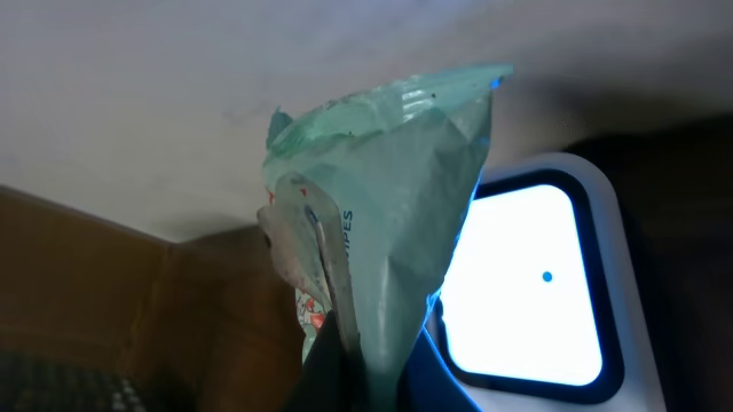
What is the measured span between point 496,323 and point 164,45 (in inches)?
9.38

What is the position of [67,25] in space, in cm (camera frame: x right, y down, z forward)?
(-18.2, -11.0, 22.6)

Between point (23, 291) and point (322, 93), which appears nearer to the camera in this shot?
point (322, 93)

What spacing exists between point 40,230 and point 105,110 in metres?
0.54

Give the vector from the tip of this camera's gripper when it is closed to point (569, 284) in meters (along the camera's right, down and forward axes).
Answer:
(0.075, -0.006, 0.039)

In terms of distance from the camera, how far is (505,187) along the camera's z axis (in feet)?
0.51

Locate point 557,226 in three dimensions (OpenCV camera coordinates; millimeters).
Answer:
(73, 8, 139)

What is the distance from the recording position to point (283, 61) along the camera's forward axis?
214 millimetres

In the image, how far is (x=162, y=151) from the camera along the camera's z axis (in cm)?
37.1

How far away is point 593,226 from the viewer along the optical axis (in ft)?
0.43

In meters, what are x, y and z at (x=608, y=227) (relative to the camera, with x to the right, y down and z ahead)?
(0.086, 0.008, 0.129)

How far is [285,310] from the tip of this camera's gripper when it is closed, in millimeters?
323

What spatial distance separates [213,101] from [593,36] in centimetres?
23.5

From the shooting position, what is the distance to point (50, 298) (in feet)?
2.20

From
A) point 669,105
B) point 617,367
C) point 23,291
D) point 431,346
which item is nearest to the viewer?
point 431,346

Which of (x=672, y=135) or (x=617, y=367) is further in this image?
(x=672, y=135)

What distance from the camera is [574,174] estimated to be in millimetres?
138

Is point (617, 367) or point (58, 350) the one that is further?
point (58, 350)

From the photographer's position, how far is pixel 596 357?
12.5cm

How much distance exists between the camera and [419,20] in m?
0.17

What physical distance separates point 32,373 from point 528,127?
56.5 centimetres

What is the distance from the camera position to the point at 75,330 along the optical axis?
68.6cm

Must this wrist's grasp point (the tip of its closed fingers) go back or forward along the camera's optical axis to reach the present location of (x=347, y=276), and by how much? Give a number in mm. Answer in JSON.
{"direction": "back", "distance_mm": 23}

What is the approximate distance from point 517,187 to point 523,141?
3.84 inches

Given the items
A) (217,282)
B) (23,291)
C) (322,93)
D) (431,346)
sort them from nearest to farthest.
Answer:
(431,346) < (322,93) < (217,282) < (23,291)

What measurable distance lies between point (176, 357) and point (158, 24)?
0.51 m

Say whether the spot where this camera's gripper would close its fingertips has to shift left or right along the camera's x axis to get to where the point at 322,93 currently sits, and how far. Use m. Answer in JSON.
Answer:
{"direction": "left", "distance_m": 0.025}
